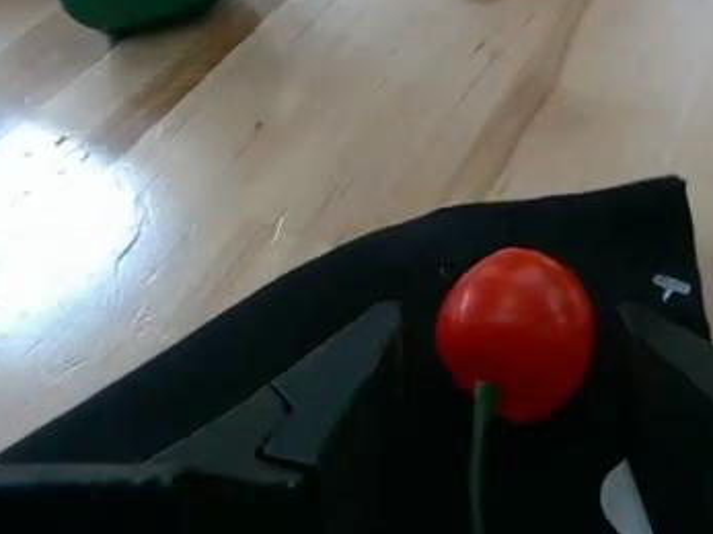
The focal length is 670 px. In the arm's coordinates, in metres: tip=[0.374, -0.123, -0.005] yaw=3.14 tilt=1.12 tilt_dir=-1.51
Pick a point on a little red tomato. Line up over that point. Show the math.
Little red tomato: pixel (516, 333)
Going straight down, the gripper lands at: (518, 338)
Error right in the image ≈ 0.000 m
Error up in the image ≈ -0.010 m
Image right, in the arm's axes = (cos(yaw), sin(yaw)) = (cos(3.14), sin(3.14)) = (-1.000, 0.002)
Image up, in the arm's axes = (-sin(yaw), cos(yaw)) = (-0.002, -1.000)
Move = error right · image right + error up · image up = 0.000 · (-1.000, 0.002) + (-0.010) · (-0.002, -1.000) = (0.000, 0.010) m
Goal = tip + move = (0.374, -0.123) + (0.000, 0.010) = (0.374, -0.113) m
Length of the move = √(0.000² + 0.010²) = 0.010 m
Lined up before moving (within 0.02 m)? 0.010 < 0.02, so yes
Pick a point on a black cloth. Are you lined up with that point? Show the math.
Black cloth: pixel (309, 309)
Going straight down, the gripper lands at: (518, 338)
Error right in the image ≈ -0.037 m
Error up in the image ≈ 0.008 m
Image right, in the arm's axes = (cos(yaw), sin(yaw)) = (cos(3.14), sin(3.14)) = (-1.000, 0.002)
Image up, in the arm's axes = (-sin(yaw), cos(yaw)) = (-0.002, -1.000)
Move = error right · image right + error up · image up = -0.037 · (-1.000, 0.002) + 0.008 · (-0.002, -1.000) = (0.037, -0.008) m
Goal = tip + move = (0.374, -0.123) + (0.037, -0.008) = (0.411, -0.131) m
Length of the move = √(0.037² + (-0.008)²) = 0.038 m
Lined up (within 0.02 m)? 0.038 ≥ 0.02, so no
